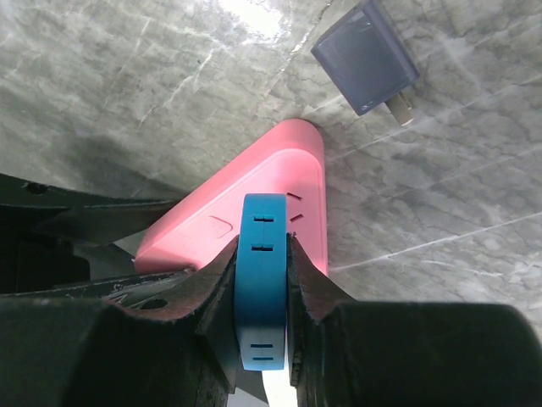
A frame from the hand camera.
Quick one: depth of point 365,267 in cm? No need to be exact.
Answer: 23 cm
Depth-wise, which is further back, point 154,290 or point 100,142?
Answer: point 100,142
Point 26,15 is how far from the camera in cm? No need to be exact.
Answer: 18 cm
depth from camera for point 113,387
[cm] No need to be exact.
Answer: 3 cm
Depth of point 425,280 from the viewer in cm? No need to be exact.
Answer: 22 cm
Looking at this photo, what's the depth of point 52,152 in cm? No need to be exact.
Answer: 23 cm
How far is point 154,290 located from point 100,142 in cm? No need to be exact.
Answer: 11 cm
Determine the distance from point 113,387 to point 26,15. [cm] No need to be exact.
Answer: 22 cm
